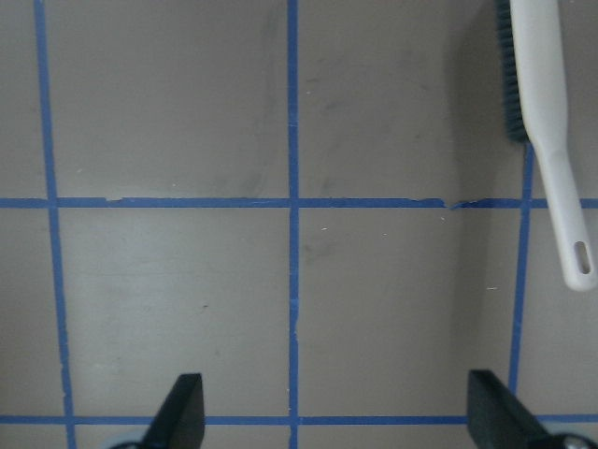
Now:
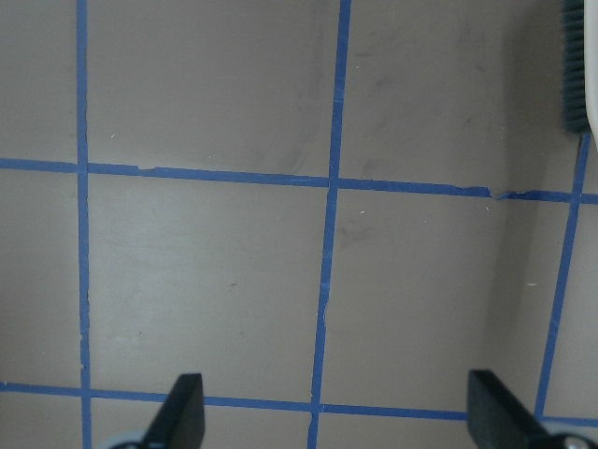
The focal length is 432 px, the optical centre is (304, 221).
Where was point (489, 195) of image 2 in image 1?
[443, 205]
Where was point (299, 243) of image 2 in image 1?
[265, 262]
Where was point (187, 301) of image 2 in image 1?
[161, 325]
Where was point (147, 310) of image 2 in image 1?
[123, 336]
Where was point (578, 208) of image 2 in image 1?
[529, 212]
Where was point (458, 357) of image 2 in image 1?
[427, 363]
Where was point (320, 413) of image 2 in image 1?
[299, 426]
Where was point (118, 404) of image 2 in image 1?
[101, 429]
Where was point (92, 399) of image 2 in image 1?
[77, 426]
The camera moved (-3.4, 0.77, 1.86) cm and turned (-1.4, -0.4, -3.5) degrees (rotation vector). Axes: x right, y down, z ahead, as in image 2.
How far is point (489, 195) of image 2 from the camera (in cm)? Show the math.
Same point in image 1: (443, 205)
Lens distortion: small
With the camera's turn undone = (443, 205) rotated by (1.4, 0.4, 3.5) degrees = (448, 203)
Parallax in x = 448 - 489 = -41 px
Pixels from centre = 448 - 304 = 144 px
Depth = (focal length · move right - pixels from centre · move ahead) / parallax = (432 · (-3.4) - 144 · 1.86) / (-41) = (-1468.8 - 267.84) / (-41) = -1736.64 / (-41) = 42.4 cm
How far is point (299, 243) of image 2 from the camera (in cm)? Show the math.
Same point in image 1: (265, 262)
Lens distortion: small
With the camera's turn undone = (265, 262) rotated by (1.4, 0.4, 3.5) degrees = (266, 249)
Parallax in x = 266 - 299 = -33 px
Pixels from centre = 266 - 304 = -38 px
Depth = (focal length · move right - pixels from centre · move ahead) / parallax = (432 · (-3.4) - (-38) · 1.86) / (-33) = (-1468.8 - (-70.68)) / (-33) = -1398.12 / (-33) = 42.4 cm
